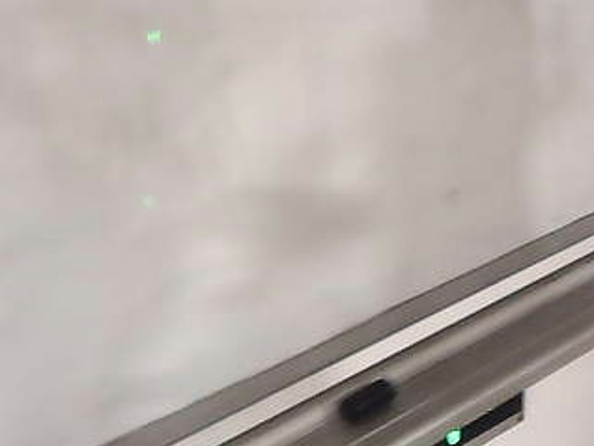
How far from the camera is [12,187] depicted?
0.348 m

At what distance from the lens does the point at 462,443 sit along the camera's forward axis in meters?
1.168

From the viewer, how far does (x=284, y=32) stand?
1.306 ft

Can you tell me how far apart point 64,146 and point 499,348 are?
0.317 m

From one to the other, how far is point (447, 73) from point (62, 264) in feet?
0.761

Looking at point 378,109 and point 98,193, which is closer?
point 98,193

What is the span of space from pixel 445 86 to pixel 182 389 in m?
0.219

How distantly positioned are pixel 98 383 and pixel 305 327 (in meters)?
0.126

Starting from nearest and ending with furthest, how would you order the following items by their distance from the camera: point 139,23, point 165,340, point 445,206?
point 139,23 → point 165,340 → point 445,206

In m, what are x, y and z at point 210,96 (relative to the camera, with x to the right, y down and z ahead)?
(-0.039, -0.057, 0.386)

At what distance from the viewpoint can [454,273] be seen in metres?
0.545

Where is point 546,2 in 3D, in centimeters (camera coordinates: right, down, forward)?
(14.3, -12.6, 49.5)

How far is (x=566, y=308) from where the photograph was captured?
580mm

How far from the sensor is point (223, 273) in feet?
1.409

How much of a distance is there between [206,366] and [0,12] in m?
0.208

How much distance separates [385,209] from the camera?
0.483 metres

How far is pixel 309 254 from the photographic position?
0.461 metres

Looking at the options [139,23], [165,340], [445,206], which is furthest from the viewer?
[445,206]

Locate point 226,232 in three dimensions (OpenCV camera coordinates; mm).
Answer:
(-35, 5, 421)

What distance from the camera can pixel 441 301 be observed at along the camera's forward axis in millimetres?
540

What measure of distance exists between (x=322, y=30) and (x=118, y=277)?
15.1cm

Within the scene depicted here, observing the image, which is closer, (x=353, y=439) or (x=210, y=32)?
(x=210, y=32)

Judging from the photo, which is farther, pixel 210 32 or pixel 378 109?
pixel 378 109
